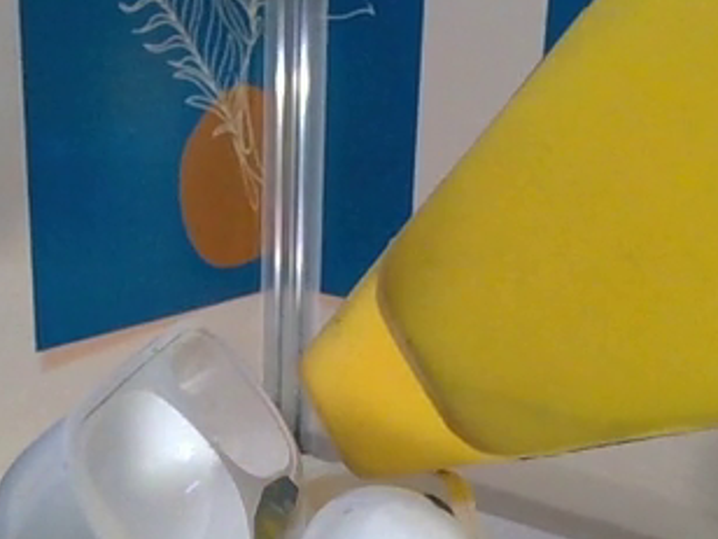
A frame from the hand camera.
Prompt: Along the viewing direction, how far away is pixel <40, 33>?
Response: 63.9cm

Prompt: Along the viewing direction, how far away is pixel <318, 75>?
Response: 83.9cm

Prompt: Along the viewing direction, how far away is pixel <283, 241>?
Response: 86.9cm

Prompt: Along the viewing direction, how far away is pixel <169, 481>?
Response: 6.5cm

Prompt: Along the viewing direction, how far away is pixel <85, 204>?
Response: 69.0cm

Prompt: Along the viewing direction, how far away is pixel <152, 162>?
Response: 74.0cm

